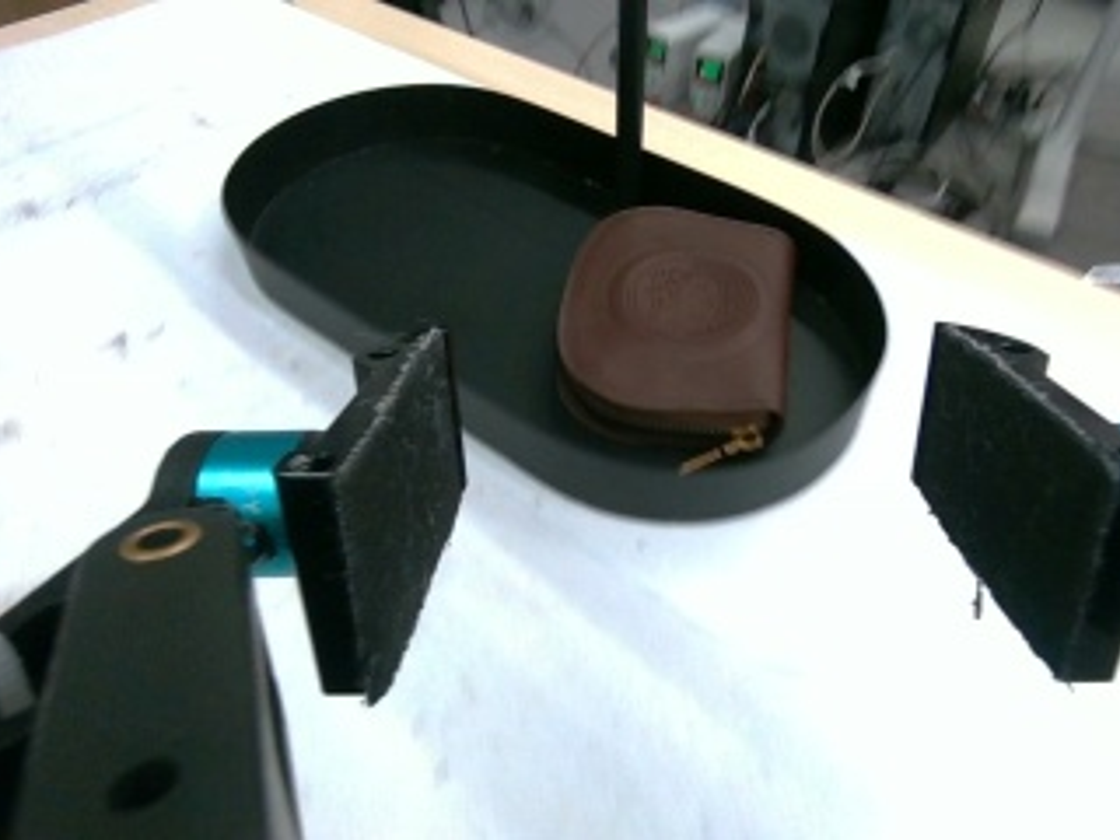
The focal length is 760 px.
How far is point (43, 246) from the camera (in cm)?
34.2
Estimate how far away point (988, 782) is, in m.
0.20
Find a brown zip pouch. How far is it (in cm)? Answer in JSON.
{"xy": [677, 323], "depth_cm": 27.3}
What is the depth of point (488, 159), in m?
0.39
